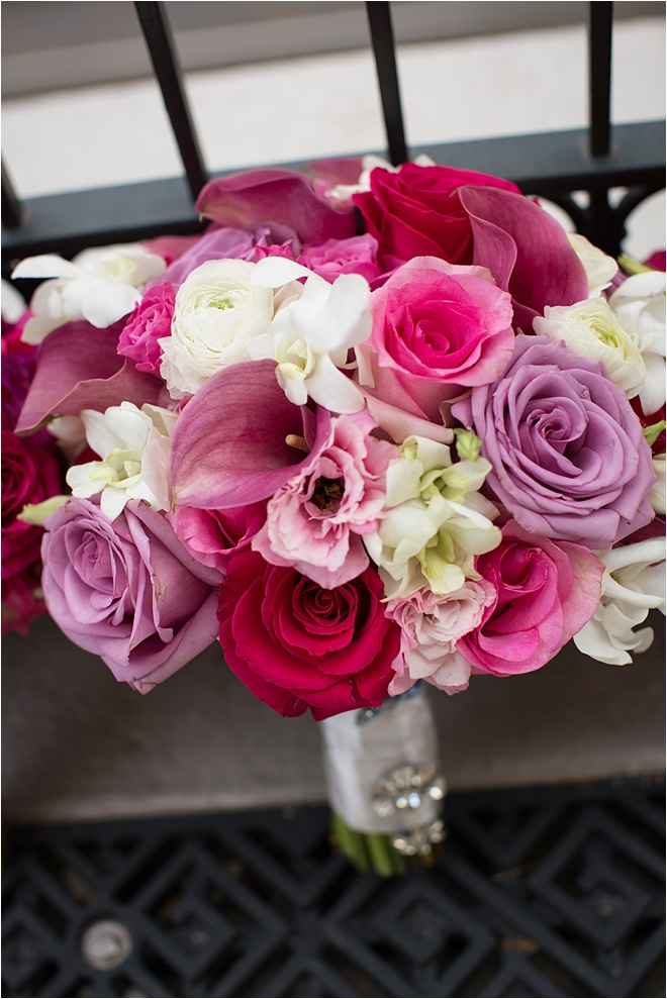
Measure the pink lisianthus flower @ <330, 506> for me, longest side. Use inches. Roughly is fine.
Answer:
~2 inches
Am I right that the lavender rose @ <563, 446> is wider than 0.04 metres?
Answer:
Yes
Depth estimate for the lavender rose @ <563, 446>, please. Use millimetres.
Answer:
~494 millimetres
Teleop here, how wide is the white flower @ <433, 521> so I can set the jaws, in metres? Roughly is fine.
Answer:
~0.05 metres
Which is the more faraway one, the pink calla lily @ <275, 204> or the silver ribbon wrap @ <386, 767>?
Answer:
The silver ribbon wrap
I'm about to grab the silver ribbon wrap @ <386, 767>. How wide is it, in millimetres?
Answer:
~53 millimetres
